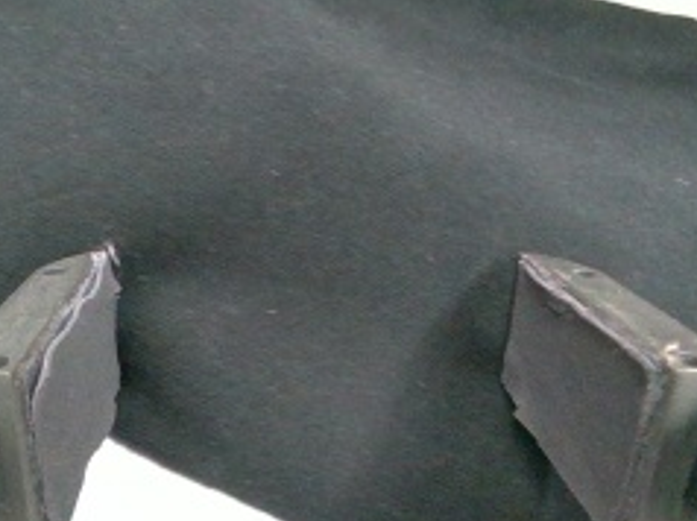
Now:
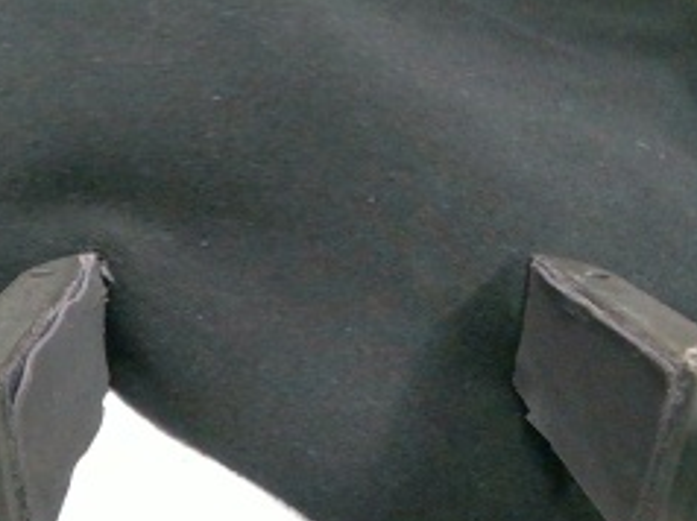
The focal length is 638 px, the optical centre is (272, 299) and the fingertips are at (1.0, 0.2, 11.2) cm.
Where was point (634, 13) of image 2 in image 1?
[648, 47]
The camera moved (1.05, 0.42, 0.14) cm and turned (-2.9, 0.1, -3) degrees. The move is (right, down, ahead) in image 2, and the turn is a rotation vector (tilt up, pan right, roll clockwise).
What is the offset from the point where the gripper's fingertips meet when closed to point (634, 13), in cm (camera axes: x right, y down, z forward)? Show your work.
Same point in image 1: (648, 47)
Lens distortion: small
Corrected for the turn = (648, 47) rotated by (2.9, -0.1, 3) degrees = (668, 30)
Shift in x = 668 - 634 = 34 px
Pixels from centre = 668 - 272 = 396 px
Depth = (focal length × move right - pixels from centre × move ahead) / shift = (638 × 1.05 - 396 × 0.14) / 34 = (669.9 - 55.44) / 34 = 614.46 / 34 = 18.1 cm
Right of the camera ≈ 10.4 cm
Down from the camera ≈ -8.2 cm
From the fingertips = (right, down, depth) - fingertips = (10.4, -8.2, 18.1) - (1.0, 0.2, 11.2) = (9.4, -8.4, 6.9) cm
Would the fingertips close on that exact spot? no
